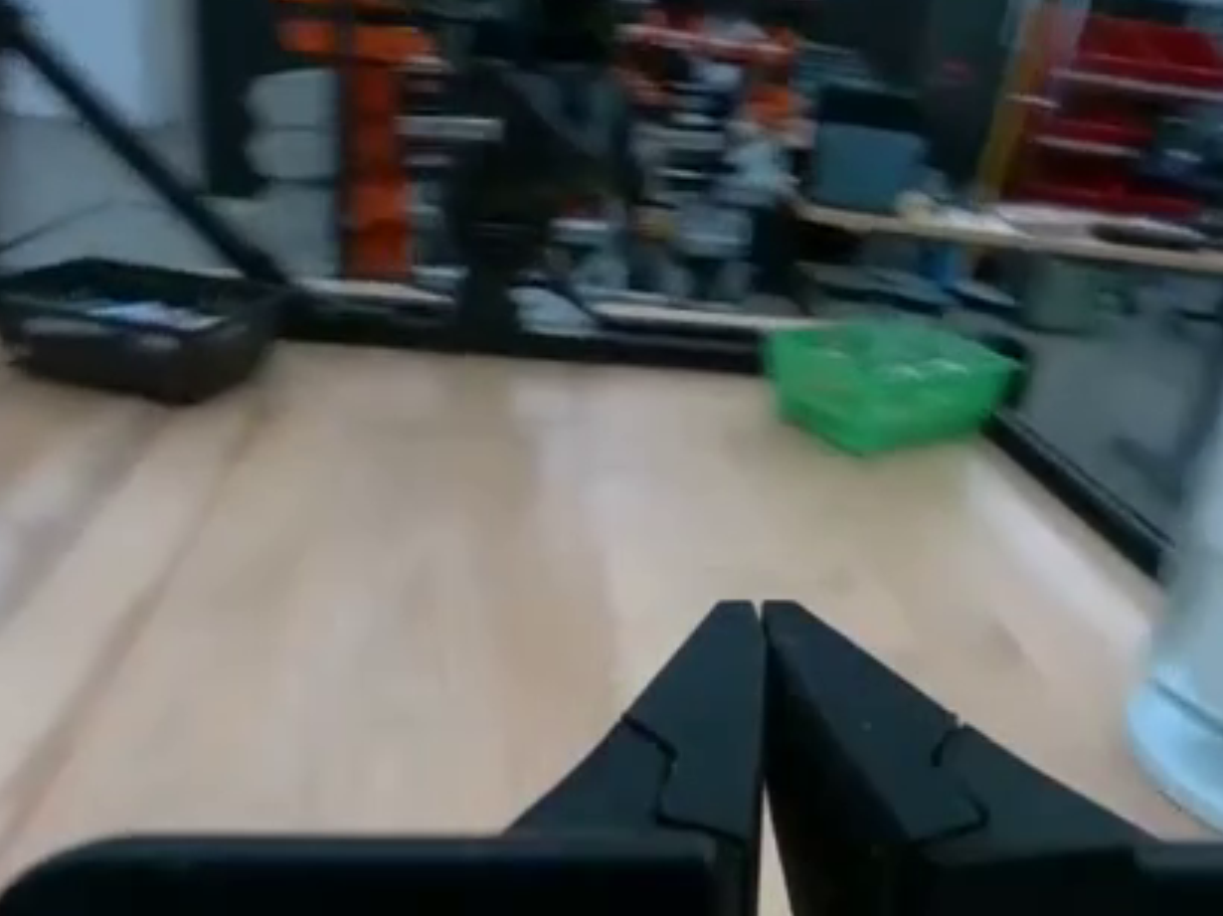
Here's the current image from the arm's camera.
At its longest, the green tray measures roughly one hundred seventy-one millimetres.
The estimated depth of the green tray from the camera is six hundred eighteen millimetres.
